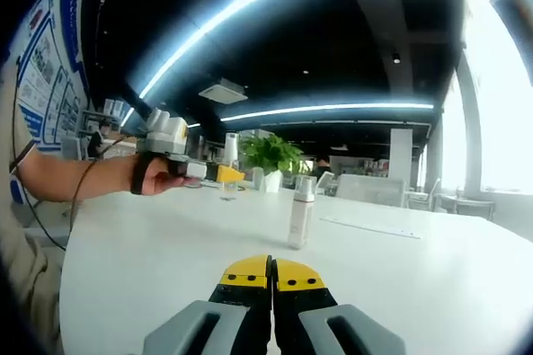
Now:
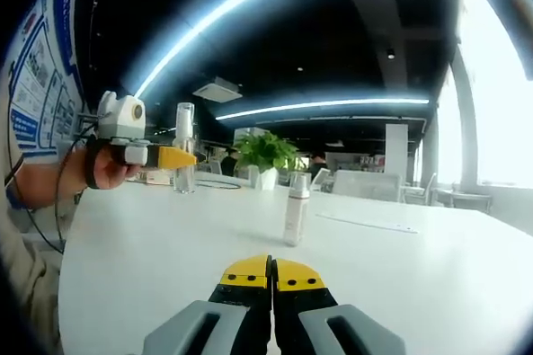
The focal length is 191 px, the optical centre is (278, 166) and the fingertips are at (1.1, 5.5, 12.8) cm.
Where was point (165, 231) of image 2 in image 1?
[171, 233]
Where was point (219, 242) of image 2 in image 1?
[225, 244]
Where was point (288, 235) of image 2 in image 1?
[293, 239]
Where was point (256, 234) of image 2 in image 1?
[259, 236]
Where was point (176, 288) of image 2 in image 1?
[178, 289]
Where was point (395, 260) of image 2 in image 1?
[398, 265]
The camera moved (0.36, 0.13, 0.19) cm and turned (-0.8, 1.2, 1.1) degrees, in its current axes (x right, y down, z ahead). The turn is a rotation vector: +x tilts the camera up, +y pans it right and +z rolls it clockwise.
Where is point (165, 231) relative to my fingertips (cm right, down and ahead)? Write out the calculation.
Same point in image 1: (171, 233)
Lens distortion: too large to triangulate
Depth by eye ≈ 26.7 cm
Right of the camera ≈ -18.9 cm
Down from the camera ≈ 10.9 cm
From the fingertips = (right, down, depth) - fingertips = (-18.9, 10.9, 26.7) - (1.1, 5.5, 12.8) = (-20.0, 5.4, 13.9) cm
Would the fingertips close on that exact spot? no
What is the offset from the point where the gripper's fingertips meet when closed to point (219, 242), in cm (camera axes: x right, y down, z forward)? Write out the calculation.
Same point in image 1: (225, 244)
Lens distortion: small
Corrected for the turn = (225, 244) rotated by (0.8, -1.2, -1.1) degrees = (222, 242)
Disparity in x = 222 - 219 = 3 px, too small to triangulate
Depth by eye ≈ 27.3 cm
Right of the camera ≈ -9.2 cm
Down from the camera ≈ 11.9 cm
From the fingertips = (right, down, depth) - fingertips = (-9.2, 11.9, 27.3) - (1.1, 5.5, 12.8) = (-10.3, 6.4, 14.5) cm
Would the fingertips close on that exact spot? no
